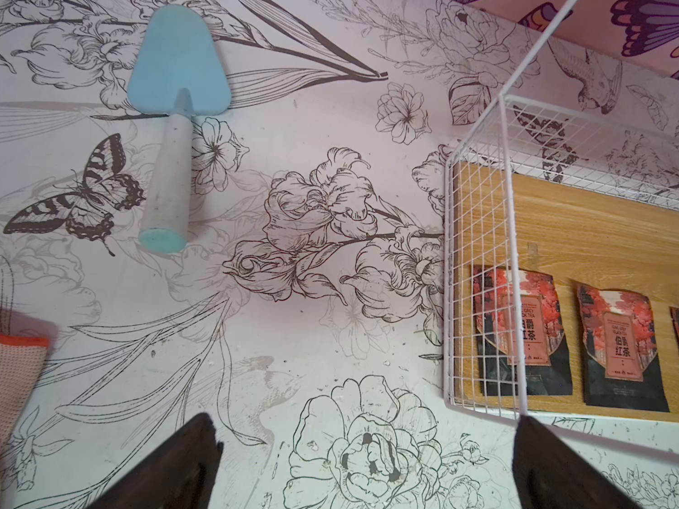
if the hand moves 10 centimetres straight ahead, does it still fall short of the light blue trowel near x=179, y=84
yes
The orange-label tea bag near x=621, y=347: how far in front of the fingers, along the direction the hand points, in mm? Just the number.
131
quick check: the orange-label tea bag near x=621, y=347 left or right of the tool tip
right
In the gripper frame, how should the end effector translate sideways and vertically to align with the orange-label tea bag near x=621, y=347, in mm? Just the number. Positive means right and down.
[209, 85]
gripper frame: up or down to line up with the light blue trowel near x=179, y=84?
up
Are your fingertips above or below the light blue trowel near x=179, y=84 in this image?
below
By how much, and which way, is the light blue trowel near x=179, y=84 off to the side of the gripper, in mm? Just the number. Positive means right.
-148
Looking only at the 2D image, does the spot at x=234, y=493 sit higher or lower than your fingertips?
lower
